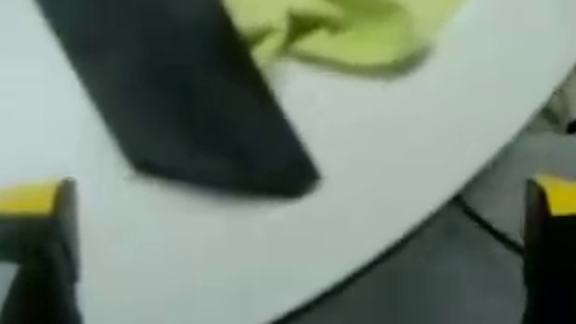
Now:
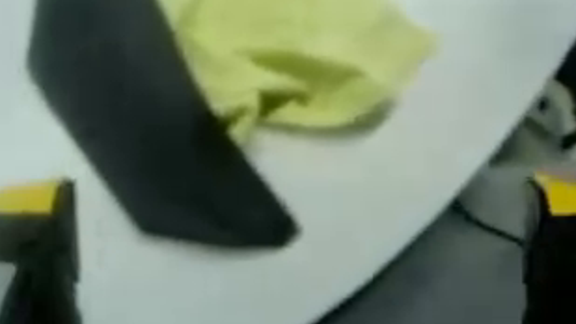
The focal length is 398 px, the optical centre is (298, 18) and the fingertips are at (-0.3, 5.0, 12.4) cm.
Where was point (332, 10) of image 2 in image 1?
out of view
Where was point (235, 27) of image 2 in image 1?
out of view
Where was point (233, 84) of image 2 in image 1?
[260, 0]
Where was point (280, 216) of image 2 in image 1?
[301, 160]
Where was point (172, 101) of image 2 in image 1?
[186, 11]
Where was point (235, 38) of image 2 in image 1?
out of view
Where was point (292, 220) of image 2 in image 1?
[314, 165]
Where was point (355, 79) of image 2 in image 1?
[392, 13]
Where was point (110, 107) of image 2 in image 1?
[115, 15]
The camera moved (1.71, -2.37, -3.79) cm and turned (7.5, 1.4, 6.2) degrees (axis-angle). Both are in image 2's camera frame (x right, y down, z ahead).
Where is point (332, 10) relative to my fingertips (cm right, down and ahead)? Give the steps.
In image 1: out of view, so can't triangulate
Estimated depth ~ 38.1 cm
Right of the camera = (x - centre x) * depth / focal length = (332 - 298) * 38.1 / 398 = 3.3 cm
Down from the camera = (y - centre y) * depth / focal length = (10 - 18) * 38.1 / 398 = -0.8 cm
From the fingertips = (right, down, depth) - fingertips = (3.3, -0.8, 38.1) - (-0.3, 5.0, 12.4) = (3.6, -5.8, 25.7) cm
Would closing now pinch that exact spot? no
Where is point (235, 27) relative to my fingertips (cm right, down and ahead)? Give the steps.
In image 1: out of view, so can't triangulate
Estimated depth ~ 33.3 cm
Right of the camera = (x - centre x) * depth / focal length = (235 - 298) * 33.3 / 398 = -5.3 cm
Down from the camera = (y - centre y) * depth / focal length = (27 - 18) * 33.3 / 398 = 0.8 cm
From the fingertips = (right, down, depth) - fingertips = (-5.3, 0.8, 33.3) - (-0.3, 5.0, 12.4) = (-5.0, -4.2, 20.9) cm
Would closing now pinch that exact spot? no
